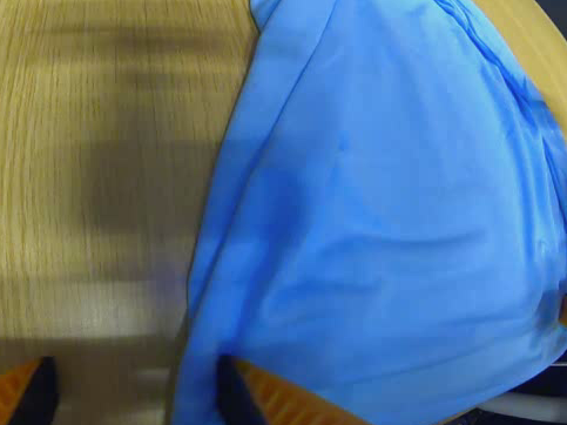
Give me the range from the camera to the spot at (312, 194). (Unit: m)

0.17m

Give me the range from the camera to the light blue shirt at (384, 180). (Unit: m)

0.19m

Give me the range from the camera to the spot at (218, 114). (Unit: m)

0.17m

